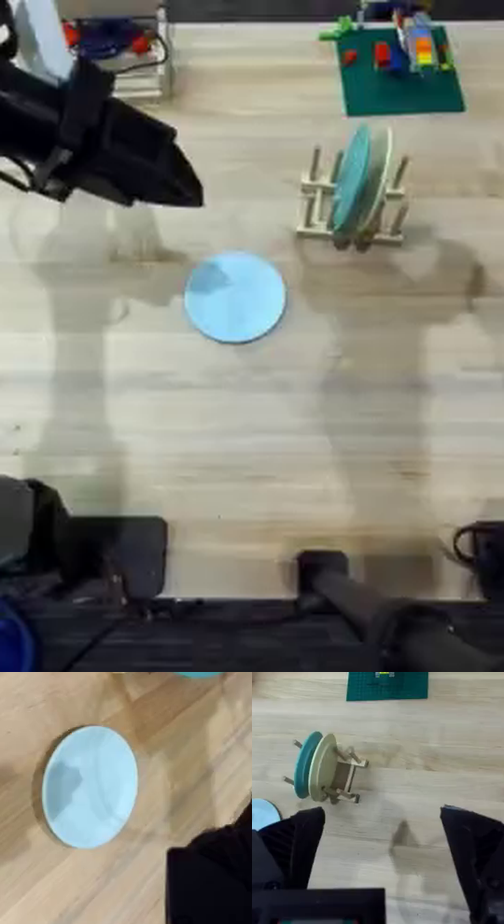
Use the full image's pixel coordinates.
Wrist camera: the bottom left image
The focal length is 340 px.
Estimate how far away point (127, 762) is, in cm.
34.5
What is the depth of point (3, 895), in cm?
27.3
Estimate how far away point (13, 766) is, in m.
0.259
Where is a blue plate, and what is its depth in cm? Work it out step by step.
Position in the image: (90, 785)
Opposite edges: (89, 726), (89, 848)
Apparent span = 848 − 726 = 122 px
Physical span ≈ 11.3 cm
Distance from the camera = focal length × physical span / apparent span = 340 × 11.3 / 122 = 31.5 cm
